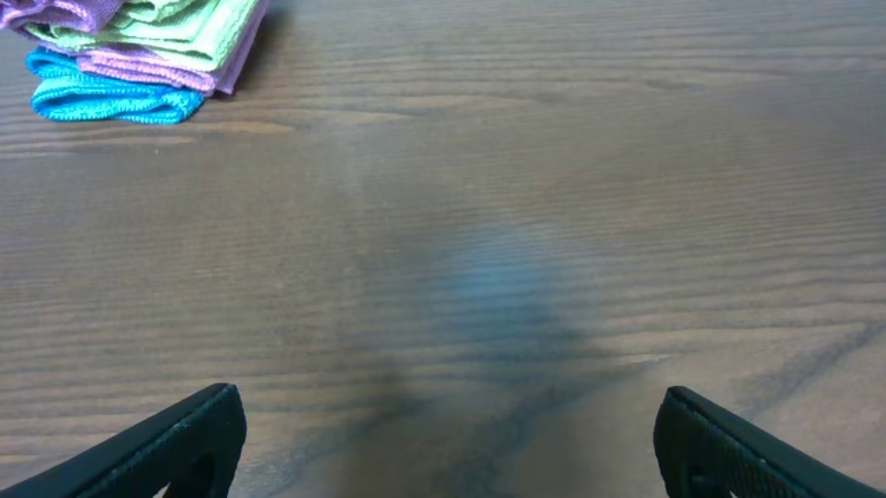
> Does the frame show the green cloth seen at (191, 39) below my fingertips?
no
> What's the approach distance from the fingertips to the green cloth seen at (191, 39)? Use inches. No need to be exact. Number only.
8
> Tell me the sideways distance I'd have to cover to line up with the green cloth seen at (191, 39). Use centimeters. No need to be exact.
left 15
